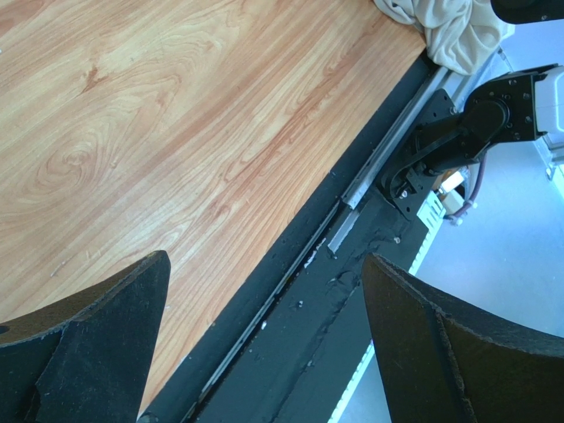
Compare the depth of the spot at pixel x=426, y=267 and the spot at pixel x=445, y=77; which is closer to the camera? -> The spot at pixel x=426, y=267
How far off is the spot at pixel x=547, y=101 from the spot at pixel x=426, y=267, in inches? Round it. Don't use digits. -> Nine inches
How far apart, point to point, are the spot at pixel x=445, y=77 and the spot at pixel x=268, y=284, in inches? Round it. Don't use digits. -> Sixteen inches
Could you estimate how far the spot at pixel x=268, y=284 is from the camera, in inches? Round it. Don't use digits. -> Fourteen inches
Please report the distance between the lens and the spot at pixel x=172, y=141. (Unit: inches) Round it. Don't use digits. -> Twelve inches
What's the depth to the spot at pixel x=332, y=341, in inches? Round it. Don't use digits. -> Fifteen inches
